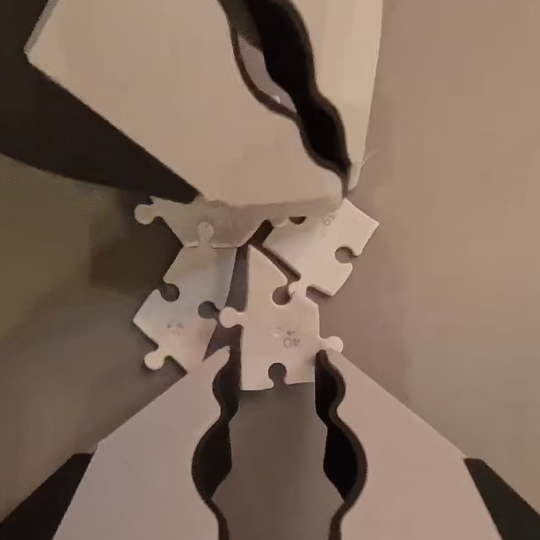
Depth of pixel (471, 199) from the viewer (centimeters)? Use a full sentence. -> Looking through the camera, pixel (471, 199) is about 17.4 centimeters away.
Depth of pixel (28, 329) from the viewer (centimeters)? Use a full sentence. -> Looking through the camera, pixel (28, 329) is about 16.0 centimeters away.
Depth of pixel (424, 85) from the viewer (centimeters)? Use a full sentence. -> Looking through the camera, pixel (424, 85) is about 18.3 centimeters away.
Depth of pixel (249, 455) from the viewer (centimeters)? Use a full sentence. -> Looking through the camera, pixel (249, 455) is about 15.2 centimeters away.
